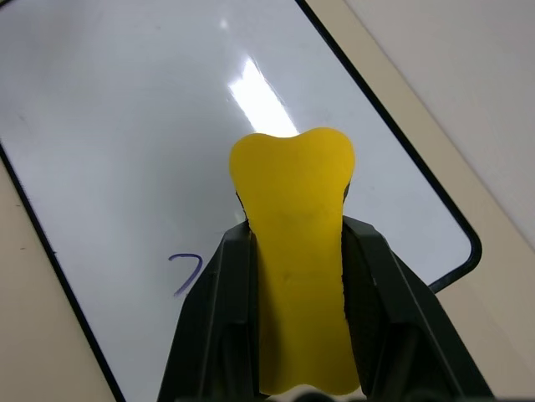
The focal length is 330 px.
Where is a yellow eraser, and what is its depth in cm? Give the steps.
Pixel: (290, 180)
Endpoints: (292, 137), (296, 385)
Span in the image = sqrt((296 - 292)**2 + (385 - 137)**2) = 248 px
Actual span ~ 6.2 cm
Distance = focal length * actual span / span in the image = 330 * 6.2 / 248 = 8.2 cm
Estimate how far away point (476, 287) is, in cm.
16.8
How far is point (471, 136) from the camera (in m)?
0.178
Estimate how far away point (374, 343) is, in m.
0.067
